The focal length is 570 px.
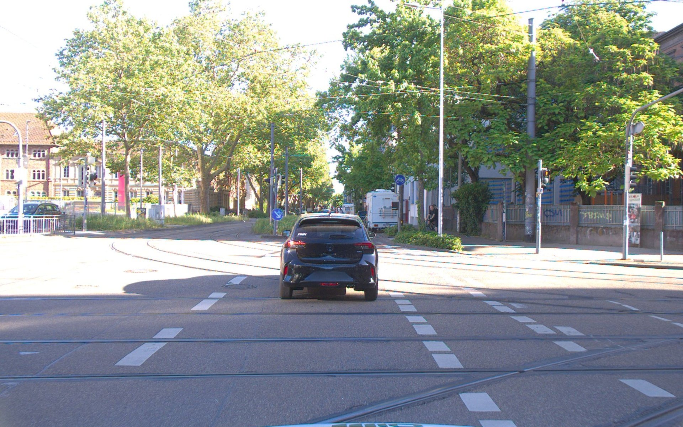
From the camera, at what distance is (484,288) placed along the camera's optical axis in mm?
11363

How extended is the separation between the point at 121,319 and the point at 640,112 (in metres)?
21.9

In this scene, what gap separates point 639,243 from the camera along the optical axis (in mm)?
23944

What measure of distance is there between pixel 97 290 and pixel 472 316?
23.2 feet

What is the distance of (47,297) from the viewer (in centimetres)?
1024

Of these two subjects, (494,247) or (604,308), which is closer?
(604,308)

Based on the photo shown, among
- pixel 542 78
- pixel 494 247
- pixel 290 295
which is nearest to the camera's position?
pixel 290 295

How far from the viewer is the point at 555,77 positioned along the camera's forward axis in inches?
1073

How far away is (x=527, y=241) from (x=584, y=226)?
2748 mm

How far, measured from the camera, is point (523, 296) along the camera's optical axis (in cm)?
1045

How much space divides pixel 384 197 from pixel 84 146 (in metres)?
21.0

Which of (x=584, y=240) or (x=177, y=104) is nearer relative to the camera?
(x=584, y=240)

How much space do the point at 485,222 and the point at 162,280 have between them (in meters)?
23.0

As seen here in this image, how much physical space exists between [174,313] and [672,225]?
71.5 ft

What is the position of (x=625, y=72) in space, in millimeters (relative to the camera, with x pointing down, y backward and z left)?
(-5699, -24920, -12067)

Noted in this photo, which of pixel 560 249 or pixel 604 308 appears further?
pixel 560 249

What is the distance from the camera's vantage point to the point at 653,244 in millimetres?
23838

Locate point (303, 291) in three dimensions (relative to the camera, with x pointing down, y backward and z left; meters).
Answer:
(1.25, -9.29, 0.71)

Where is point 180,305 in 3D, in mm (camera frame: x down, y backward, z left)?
(1483, -9341, 2703)

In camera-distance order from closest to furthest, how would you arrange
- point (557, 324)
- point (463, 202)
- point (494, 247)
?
1. point (557, 324)
2. point (494, 247)
3. point (463, 202)

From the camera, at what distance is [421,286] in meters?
11.7

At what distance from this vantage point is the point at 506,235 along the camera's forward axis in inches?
1106

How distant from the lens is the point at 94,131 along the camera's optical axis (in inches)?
1604
